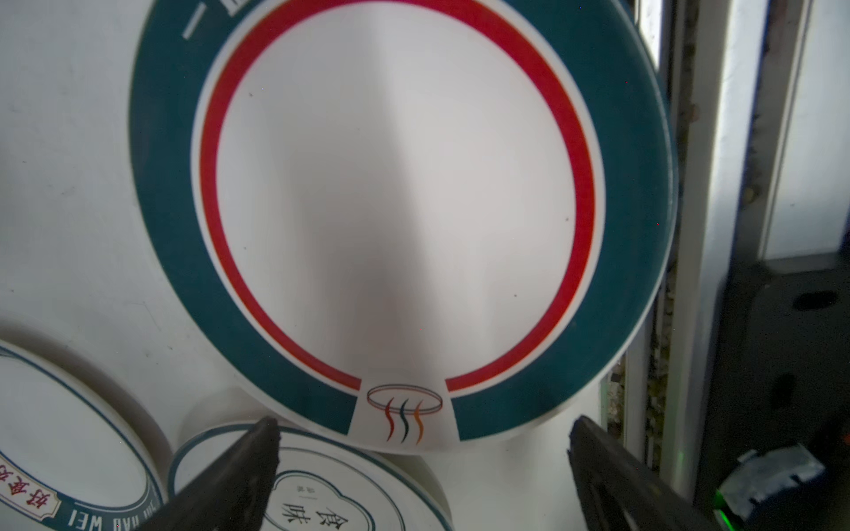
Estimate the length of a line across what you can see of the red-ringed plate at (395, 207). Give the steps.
Real size ~ 18.5 cm
Edges: (146, 226), (674, 226)
Size in pixels = 674 - 146 = 528 px
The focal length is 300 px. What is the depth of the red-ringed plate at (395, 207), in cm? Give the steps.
Depth = focal length * real size / size in pixels = 300 * 18.5 / 528 = 10.5 cm
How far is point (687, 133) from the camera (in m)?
0.096
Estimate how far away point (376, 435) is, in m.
0.136
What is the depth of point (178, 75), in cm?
9.6
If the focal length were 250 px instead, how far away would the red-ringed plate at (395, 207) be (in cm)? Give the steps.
Depth = focal length * real size / size in pixels = 250 * 18.5 / 528 = 8.8 cm
